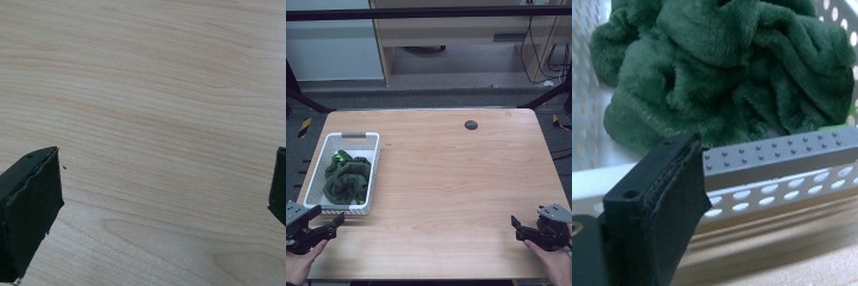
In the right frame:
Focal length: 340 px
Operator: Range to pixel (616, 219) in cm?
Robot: 7.0
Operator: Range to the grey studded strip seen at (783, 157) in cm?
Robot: 12.5
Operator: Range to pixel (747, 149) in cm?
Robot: 12.8
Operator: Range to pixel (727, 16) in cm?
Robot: 17.1
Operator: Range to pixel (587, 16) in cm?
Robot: 25.4
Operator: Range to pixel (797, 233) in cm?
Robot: 18.4
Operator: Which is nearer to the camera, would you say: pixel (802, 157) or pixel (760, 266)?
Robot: pixel (802, 157)
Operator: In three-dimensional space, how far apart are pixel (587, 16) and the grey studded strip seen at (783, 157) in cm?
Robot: 19.4
